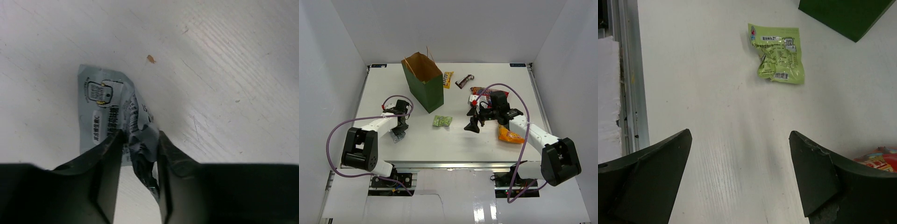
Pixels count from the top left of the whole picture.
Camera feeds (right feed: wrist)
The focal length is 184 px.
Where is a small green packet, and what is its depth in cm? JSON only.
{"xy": [778, 58], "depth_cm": 27.3}
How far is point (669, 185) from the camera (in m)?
0.110
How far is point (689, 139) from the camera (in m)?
0.149
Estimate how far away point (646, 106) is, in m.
0.301
